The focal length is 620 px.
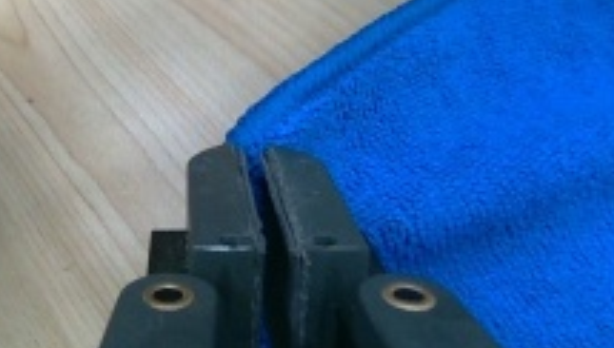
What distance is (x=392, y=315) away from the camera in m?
0.070

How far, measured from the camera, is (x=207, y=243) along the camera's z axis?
78mm

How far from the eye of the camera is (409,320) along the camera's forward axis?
6.9 cm

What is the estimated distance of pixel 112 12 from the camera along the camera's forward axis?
0.220 m

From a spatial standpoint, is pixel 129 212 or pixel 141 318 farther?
pixel 129 212

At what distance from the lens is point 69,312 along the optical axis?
6.10 inches

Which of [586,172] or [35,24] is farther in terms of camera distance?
[35,24]

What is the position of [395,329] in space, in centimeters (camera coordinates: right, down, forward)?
(0.9, 1.6, 6.8)

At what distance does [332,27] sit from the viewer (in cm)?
21.8

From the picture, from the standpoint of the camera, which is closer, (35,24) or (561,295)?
(561,295)

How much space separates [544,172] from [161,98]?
0.368ft

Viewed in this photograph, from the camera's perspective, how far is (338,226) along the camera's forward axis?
0.084 m

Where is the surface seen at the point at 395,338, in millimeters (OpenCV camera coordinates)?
(9, 17, 67)

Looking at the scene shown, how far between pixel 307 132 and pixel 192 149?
0.059 meters

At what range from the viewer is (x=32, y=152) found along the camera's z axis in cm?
18.3

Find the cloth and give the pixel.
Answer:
[592,101]

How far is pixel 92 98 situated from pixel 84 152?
22mm

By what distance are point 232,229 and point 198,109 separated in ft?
0.392
